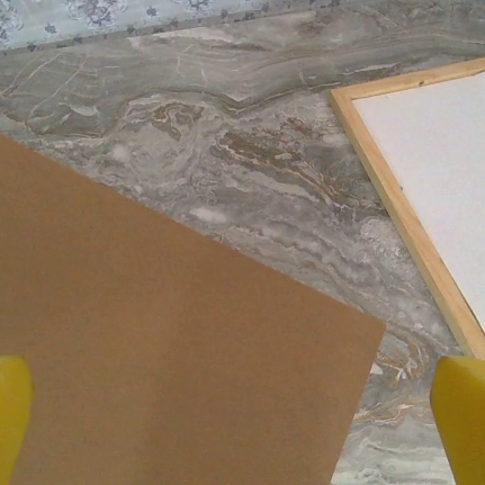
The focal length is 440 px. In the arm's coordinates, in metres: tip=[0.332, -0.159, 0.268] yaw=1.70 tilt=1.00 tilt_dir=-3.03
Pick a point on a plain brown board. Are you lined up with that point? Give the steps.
Plain brown board: pixel (188, 366)
Spot straight below the gripper: (222, 454)
Offset right in the picture ≈ -0.027 m
Offset up in the picture ≈ 0.059 m
Picture right, in the arm's axes = (cos(yaw), sin(yaw)) = (cos(1.70), sin(1.70)) = (-0.129, 0.992)
Picture up, in the arm's axes = (-sin(yaw), cos(yaw)) = (-0.992, -0.129)
Move = offset right · picture right + offset up · picture up = -0.027 · (-0.129, 0.992) + 0.059 · (-0.992, -0.129) = (-0.055, -0.034) m
New position = tip + move = (0.332, -0.159) + (-0.055, -0.034) = (0.277, -0.193) m
Length of the move = √((-0.055)² + (-0.034)²) = 0.065 m
Lined up (within 0.02 m)? 0.065 ≥ 0.02, so no
